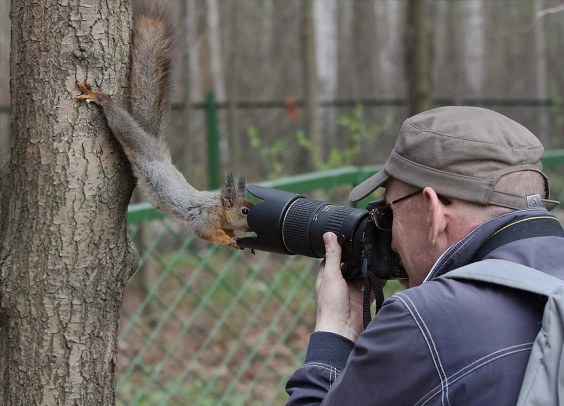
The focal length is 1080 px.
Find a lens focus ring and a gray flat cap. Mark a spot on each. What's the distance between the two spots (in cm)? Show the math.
Lens focus ring: pixel (298, 224), depth ≈ 158.2 cm
Gray flat cap: pixel (460, 155), depth ≈ 136.0 cm
Gap across the image ≈ 22.1 cm
Depth gap = 158.2 - 136.0 = 22.2 cm
Distance = √(gap across the image² + depth gap²) = √(22.1² + 22.2²) = 31.3 cm
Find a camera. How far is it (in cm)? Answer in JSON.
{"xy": [311, 225], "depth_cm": 156.9}
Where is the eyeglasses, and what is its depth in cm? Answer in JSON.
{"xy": [388, 213], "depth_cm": 149.3}
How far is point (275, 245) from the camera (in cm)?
161.9
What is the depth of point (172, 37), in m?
1.793
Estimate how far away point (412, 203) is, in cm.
141.3
